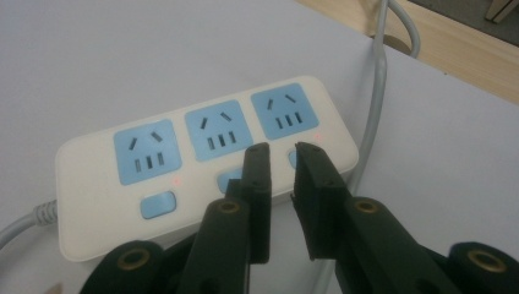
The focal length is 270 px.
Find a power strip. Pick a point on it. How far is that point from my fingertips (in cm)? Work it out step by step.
Where the fingertips would meet: at (280, 162), depth ≈ 11.2 cm
Power strip: at (145, 170), depth ≈ 14.6 cm
Forward = object depth - fingertip depth = 14.6 - 11.2 = 3.4 cm
Right of the fingertips ≈ -7.1 cm
Down from the fingertips ≈ 0.7 cm
Distance = √(forward² + right² + down²) = √(3.4² + (-7.1)² + 0.7²) = 7.9 cm
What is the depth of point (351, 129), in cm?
19.5
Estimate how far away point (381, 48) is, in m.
0.196
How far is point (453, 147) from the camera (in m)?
0.192
